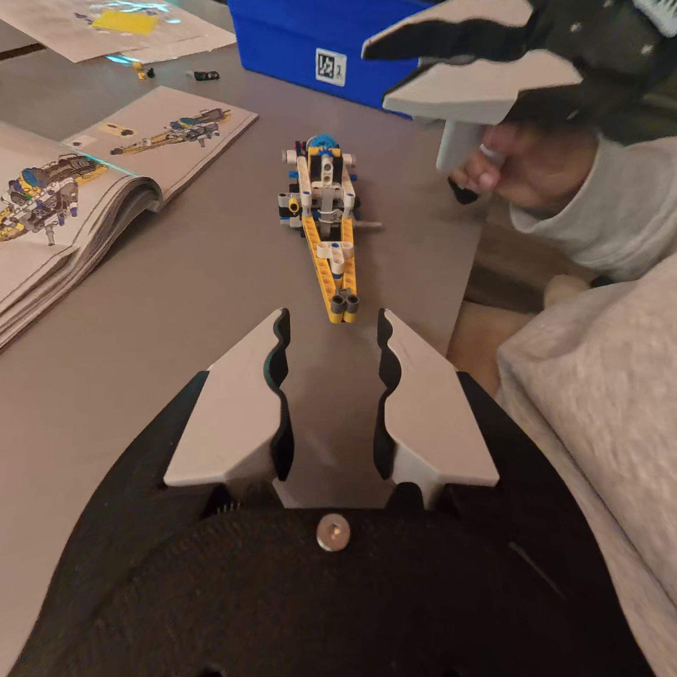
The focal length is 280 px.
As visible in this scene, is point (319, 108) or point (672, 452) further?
point (319, 108)

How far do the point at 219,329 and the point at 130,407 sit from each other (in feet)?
0.218

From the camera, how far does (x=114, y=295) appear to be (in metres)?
0.196

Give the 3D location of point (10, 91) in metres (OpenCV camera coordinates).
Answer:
(-0.349, -0.263, 0.302)

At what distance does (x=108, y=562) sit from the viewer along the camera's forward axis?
4.9 cm

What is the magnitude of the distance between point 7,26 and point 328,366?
2.088 ft

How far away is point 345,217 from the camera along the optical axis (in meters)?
0.213

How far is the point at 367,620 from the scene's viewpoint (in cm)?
4.1

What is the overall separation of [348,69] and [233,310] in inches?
14.39

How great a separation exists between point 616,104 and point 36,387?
355 millimetres

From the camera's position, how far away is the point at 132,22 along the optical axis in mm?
429

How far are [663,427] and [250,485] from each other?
0.150 m

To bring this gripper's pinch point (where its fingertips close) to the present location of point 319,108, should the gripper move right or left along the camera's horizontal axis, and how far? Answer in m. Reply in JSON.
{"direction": "left", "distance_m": 0.024}

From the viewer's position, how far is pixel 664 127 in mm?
2144

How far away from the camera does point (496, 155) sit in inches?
8.25

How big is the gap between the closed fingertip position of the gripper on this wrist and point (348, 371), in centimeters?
5.1

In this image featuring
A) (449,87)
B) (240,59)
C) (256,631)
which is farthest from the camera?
(240,59)

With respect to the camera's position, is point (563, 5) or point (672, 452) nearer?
point (672, 452)

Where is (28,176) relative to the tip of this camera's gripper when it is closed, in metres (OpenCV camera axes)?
(-0.221, -0.101, 0.050)

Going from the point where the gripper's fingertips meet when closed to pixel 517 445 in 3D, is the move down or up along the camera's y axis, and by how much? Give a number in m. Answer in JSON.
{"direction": "down", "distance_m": 0.041}

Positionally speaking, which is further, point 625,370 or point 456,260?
point 456,260

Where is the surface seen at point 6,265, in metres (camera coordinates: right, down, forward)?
(-0.218, -0.048, 0.186)

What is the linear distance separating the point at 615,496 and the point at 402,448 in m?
0.105

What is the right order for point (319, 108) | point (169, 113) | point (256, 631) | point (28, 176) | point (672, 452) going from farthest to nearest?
point (319, 108) → point (169, 113) → point (28, 176) → point (672, 452) → point (256, 631)

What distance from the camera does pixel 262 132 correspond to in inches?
12.75

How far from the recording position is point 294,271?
226 millimetres

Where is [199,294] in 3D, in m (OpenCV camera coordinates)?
(-0.100, -0.032, 0.204)
